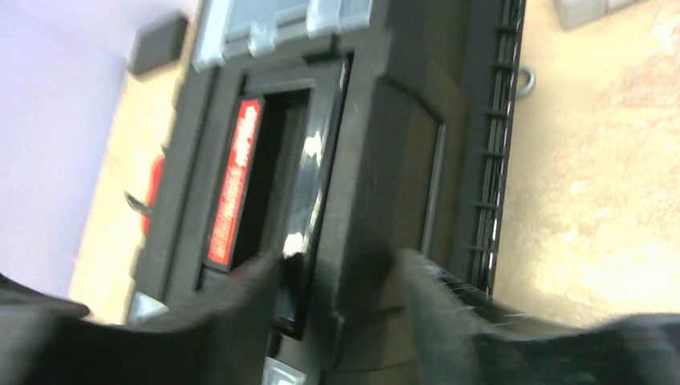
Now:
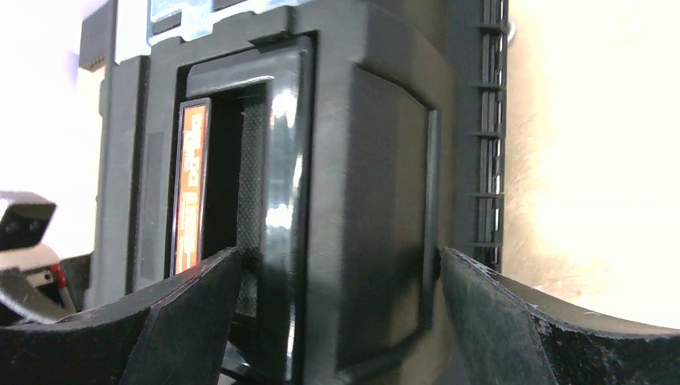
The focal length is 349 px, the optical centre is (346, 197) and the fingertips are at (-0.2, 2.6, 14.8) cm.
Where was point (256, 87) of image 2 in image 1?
[301, 92]
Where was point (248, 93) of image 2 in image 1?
[294, 97]
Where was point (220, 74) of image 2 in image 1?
[274, 79]
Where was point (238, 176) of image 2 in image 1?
[276, 162]
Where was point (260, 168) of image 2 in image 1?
[294, 157]
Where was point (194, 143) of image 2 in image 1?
[245, 131]
